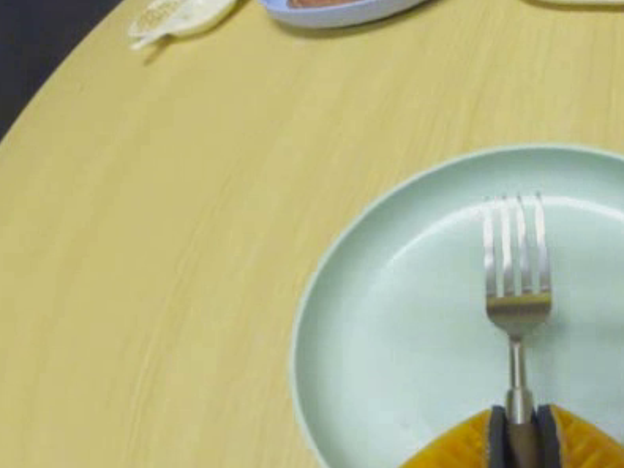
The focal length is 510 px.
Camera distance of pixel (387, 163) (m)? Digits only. 0.285
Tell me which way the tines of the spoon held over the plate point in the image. It's a fork rather than a spoon, and its tines point toward the top of the image.
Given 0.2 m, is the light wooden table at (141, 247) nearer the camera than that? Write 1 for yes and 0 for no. 0
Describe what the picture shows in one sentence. A gripper with orange fingers holds a metal fork over a round pale green plate on a light wooden table, with parts of other dishes visible along the top edge.
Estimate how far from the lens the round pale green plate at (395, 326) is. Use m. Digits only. 0.221
